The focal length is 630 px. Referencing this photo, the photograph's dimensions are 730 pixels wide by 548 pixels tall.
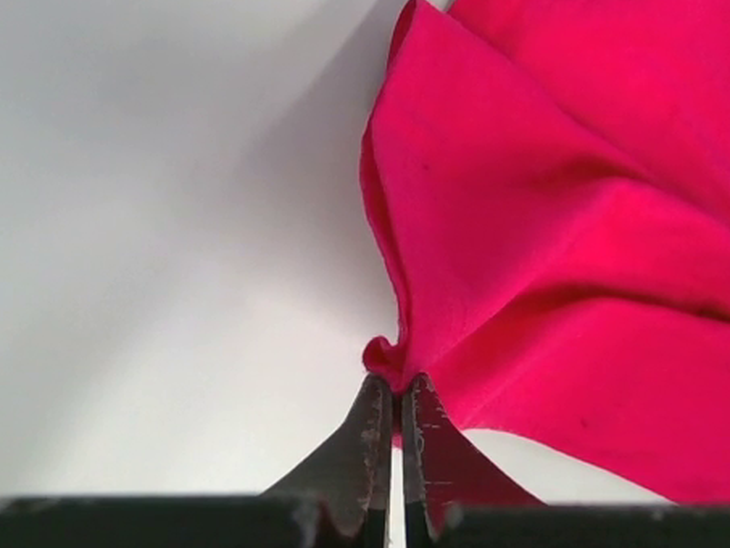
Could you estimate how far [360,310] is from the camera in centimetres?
26.3

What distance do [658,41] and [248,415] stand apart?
24.6cm

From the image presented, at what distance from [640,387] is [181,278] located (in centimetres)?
25.5

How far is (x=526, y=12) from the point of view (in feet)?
0.83

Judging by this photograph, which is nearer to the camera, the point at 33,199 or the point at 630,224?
the point at 33,199

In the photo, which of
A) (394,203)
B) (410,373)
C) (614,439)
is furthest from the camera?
(614,439)

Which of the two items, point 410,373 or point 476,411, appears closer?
point 410,373

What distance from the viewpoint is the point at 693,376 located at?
356mm

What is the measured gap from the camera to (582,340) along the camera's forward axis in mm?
306

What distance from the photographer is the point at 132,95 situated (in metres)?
0.21

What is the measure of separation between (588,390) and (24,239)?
0.27 meters

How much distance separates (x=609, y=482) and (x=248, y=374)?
246 mm

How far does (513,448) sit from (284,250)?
0.17 meters

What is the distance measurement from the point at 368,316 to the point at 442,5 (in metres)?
0.12

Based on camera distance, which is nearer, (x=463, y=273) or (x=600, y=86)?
(x=463, y=273)

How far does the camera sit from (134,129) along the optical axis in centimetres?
21.2

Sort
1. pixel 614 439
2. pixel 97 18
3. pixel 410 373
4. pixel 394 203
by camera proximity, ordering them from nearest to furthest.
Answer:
pixel 410 373, pixel 97 18, pixel 394 203, pixel 614 439

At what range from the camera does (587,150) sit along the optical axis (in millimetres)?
275

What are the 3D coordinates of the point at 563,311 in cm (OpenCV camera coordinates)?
(9.3, 1.8, 28.9)

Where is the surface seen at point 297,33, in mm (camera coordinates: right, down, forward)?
(-23, -84, 226)

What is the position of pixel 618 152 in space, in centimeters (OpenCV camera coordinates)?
(11.5, -5.5, 28.4)

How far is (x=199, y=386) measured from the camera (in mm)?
240

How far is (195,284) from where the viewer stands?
9.07 inches
